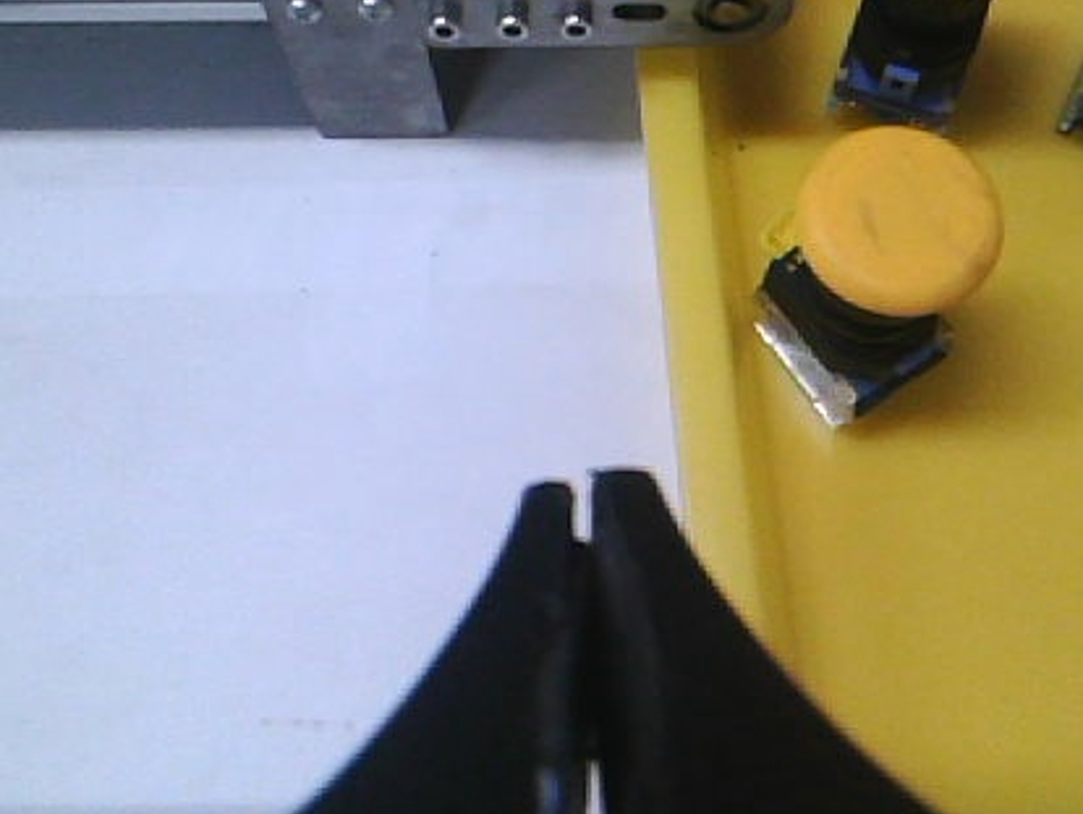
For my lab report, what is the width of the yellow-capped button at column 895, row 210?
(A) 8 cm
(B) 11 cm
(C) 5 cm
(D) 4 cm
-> D
